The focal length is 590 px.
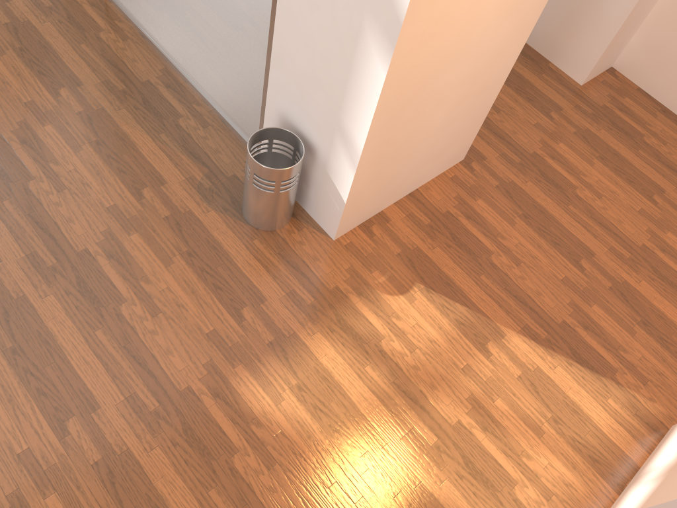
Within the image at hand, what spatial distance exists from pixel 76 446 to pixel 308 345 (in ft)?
3.18

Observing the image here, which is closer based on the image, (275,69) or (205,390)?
(205,390)

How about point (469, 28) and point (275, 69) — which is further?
point (275, 69)

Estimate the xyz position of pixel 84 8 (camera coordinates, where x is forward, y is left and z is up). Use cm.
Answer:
(345, 149, 144)

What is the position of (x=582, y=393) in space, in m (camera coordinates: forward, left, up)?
(2.66, -1.11, -0.63)

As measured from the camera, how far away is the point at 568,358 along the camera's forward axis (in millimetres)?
2752

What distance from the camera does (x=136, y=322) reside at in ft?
8.05

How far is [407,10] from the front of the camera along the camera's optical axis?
5.99 feet

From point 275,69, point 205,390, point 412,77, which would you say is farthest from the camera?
point 275,69

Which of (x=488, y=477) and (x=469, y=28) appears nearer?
(x=469, y=28)

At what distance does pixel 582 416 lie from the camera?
8.53 ft

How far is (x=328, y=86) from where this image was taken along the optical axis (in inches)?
90.9

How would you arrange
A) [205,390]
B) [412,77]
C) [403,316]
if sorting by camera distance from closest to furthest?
[412,77]
[205,390]
[403,316]

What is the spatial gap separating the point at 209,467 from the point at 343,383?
0.63 m

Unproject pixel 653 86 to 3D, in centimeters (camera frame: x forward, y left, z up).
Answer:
(399, -215, 114)

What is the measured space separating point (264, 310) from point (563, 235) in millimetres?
1684

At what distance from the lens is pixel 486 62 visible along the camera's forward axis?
256cm

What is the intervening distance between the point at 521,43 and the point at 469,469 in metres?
1.88

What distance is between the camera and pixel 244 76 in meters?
2.79

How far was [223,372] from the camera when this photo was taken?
2.41m

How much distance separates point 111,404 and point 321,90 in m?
1.48

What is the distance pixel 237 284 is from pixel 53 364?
2.63 feet

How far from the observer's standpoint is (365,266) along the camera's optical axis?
2822 millimetres
